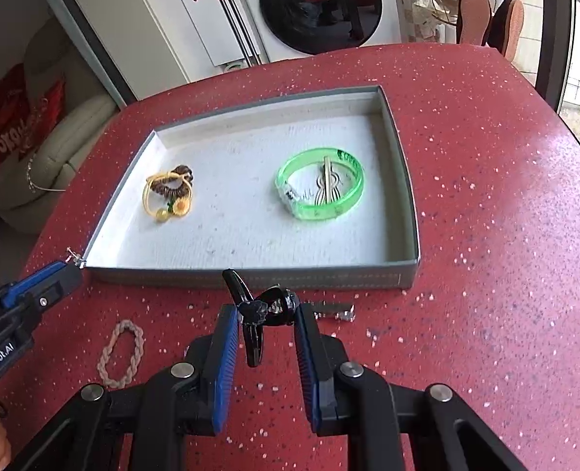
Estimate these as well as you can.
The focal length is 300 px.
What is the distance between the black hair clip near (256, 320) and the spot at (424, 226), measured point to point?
~6.3 inches
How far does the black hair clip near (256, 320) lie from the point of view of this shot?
~4.5 inches
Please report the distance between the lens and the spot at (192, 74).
~41.4 inches
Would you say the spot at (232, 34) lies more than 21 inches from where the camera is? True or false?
True
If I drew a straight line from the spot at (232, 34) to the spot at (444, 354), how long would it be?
~54.5 inches
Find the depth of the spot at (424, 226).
~8.5 inches
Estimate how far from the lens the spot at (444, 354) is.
~6.3 inches
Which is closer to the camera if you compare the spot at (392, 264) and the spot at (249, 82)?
The spot at (392, 264)
